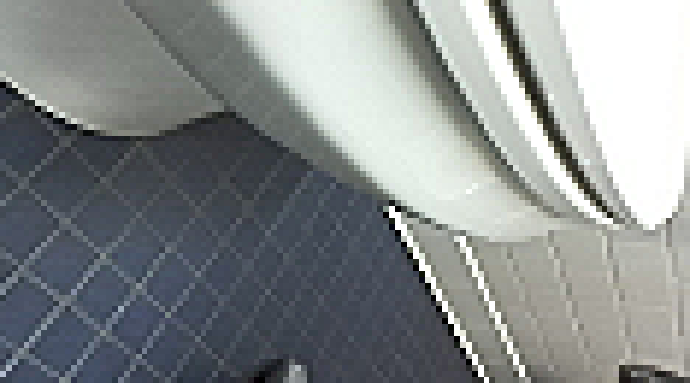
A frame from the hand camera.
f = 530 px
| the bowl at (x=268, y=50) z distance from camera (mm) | 167 |
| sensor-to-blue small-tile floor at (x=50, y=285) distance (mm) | 483 |
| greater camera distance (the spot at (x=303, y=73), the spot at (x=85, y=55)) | spot at (x=85, y=55) |
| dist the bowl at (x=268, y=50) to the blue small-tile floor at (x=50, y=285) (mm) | 417 |
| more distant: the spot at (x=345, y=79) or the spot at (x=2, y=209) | spot at (x=2, y=209) |
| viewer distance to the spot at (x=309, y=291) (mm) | 749 |
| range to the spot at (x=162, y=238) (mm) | 566 |
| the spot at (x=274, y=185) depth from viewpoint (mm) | 694 |
